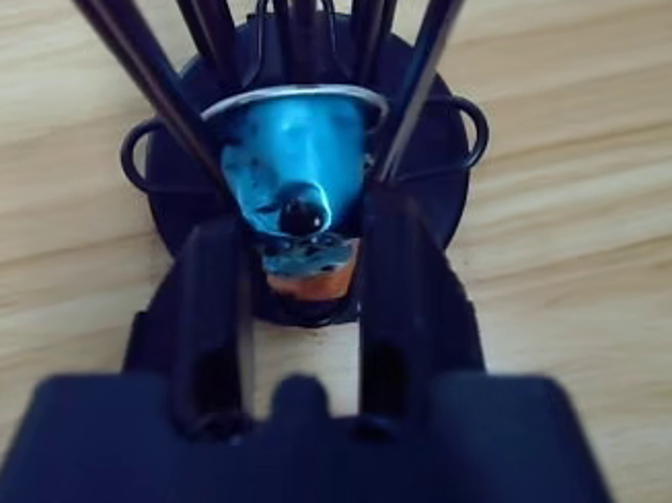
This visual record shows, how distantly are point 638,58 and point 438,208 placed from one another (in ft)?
0.313

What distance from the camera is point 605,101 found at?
0.737 feet

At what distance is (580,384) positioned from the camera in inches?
8.33

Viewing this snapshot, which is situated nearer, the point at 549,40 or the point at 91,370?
the point at 91,370

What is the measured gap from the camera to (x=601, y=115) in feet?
0.734

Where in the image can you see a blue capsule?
(292, 159)

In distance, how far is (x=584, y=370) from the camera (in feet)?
0.697

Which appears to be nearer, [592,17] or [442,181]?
[442,181]

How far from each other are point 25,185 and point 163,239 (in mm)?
56

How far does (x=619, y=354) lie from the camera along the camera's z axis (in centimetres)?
21.4

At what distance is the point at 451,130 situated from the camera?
0.210 metres

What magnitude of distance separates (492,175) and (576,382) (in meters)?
0.076

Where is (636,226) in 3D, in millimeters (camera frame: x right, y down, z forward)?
(104, -9, 220)

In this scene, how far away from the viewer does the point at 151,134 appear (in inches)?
8.10

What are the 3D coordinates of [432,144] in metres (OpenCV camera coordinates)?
(0.032, -0.036, 0.208)

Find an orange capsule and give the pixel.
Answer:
[315, 282]

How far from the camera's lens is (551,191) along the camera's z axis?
0.220m
